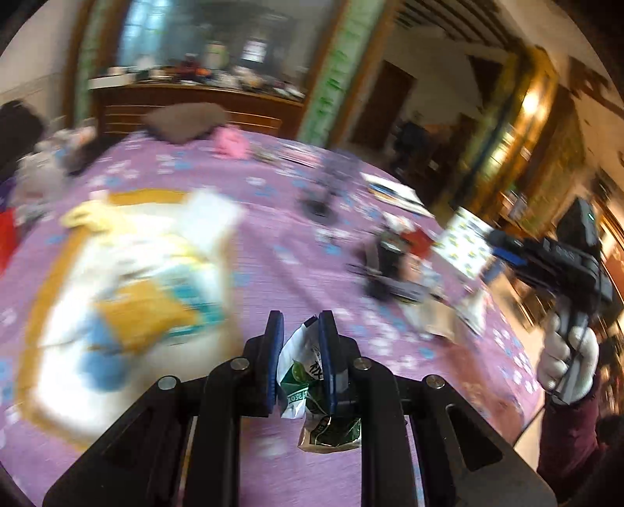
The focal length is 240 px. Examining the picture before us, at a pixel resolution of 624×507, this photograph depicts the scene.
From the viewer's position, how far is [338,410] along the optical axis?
6.6cm

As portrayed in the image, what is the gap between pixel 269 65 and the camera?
3.223 feet

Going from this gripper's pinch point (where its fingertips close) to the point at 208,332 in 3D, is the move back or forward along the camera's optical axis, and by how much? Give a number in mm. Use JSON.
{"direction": "forward", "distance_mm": 70}

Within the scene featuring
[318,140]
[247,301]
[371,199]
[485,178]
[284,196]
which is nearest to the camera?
[247,301]

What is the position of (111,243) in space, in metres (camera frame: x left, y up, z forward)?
(0.187, 0.013, 0.187)

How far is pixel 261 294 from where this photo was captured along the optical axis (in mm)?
261

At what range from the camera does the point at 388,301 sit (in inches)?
12.53

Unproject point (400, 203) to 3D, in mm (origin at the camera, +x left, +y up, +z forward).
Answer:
(-277, 146, 611)

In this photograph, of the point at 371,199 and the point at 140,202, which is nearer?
the point at 140,202

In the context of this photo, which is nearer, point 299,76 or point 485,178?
point 299,76

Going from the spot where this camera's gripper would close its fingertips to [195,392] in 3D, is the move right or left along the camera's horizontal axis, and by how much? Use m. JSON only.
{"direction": "left", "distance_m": 0.035}

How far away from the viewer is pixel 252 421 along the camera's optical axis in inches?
6.22

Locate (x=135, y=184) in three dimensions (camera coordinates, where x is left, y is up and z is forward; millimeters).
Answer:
(273, 120, 321)

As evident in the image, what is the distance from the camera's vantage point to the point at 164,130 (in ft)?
1.414

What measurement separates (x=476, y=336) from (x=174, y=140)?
0.726 meters

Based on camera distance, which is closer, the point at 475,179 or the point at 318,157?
the point at 318,157

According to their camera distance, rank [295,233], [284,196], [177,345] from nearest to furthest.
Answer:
[177,345] → [295,233] → [284,196]

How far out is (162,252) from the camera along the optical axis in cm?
21.0

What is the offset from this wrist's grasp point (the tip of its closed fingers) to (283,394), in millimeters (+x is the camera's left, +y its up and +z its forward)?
(6, -23, -42)

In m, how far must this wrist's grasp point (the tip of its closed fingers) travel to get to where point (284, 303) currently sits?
0.133

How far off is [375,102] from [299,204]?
15.077 feet

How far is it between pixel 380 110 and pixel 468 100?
1853mm

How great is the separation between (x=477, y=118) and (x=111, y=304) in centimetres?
524.4

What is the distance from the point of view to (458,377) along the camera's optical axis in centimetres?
24.5

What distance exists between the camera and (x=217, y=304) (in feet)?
0.698

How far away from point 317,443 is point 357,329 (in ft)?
0.652

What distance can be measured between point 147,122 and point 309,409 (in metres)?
0.615
